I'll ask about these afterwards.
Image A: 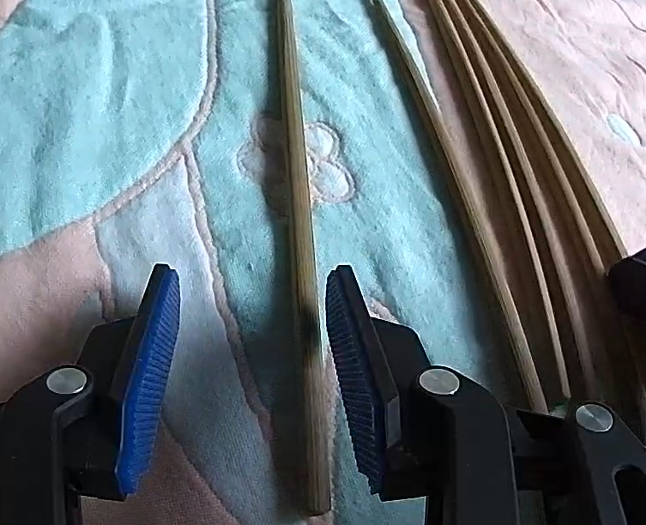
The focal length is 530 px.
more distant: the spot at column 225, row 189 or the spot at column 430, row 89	the spot at column 430, row 89
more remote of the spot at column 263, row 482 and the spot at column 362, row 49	the spot at column 362, row 49
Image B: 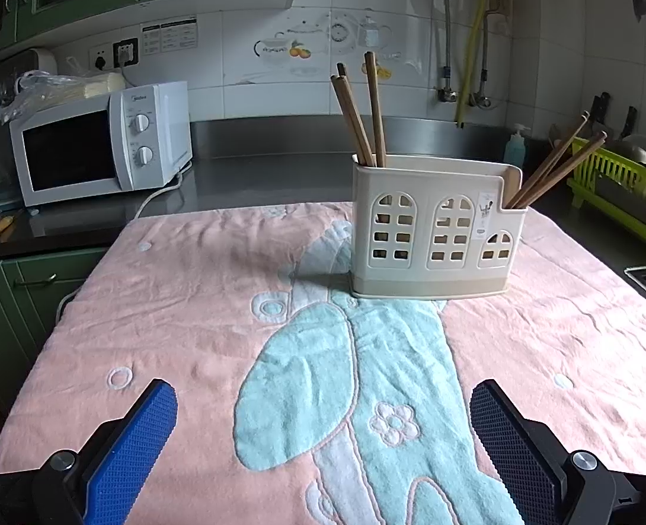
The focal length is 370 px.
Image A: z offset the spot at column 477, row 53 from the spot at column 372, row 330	5 inches
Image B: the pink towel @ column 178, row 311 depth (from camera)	14 inches
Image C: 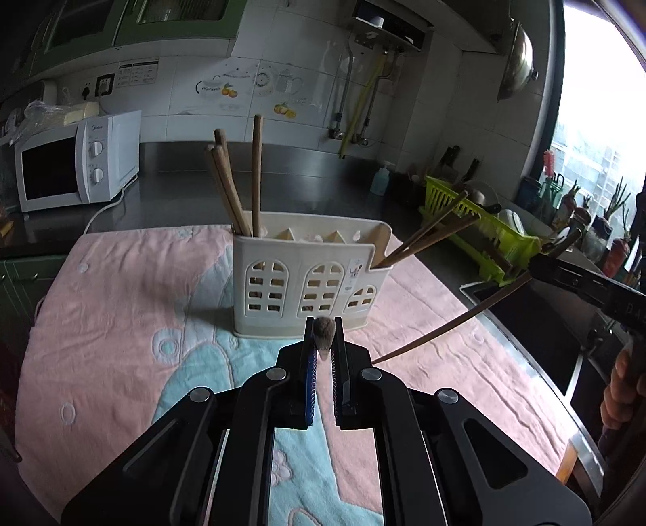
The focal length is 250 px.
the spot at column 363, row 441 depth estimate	8 inches
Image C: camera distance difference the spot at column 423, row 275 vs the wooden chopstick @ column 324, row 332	17 inches
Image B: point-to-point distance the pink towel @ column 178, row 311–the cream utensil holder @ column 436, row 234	11 inches
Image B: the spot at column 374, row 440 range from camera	9 inches
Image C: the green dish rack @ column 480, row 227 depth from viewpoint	25 inches
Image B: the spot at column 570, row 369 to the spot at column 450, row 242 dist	7 inches
